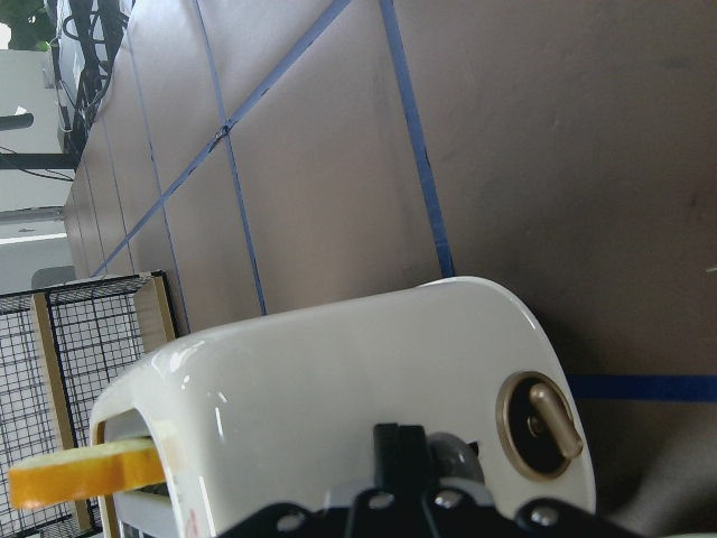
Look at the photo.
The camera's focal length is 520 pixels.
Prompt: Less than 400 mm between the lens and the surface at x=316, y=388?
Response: yes

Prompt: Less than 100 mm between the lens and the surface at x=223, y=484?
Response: no

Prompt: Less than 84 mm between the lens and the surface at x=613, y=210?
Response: no

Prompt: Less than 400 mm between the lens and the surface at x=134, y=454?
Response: yes

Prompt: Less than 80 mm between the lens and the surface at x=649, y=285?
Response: no

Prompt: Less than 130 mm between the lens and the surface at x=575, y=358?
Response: no

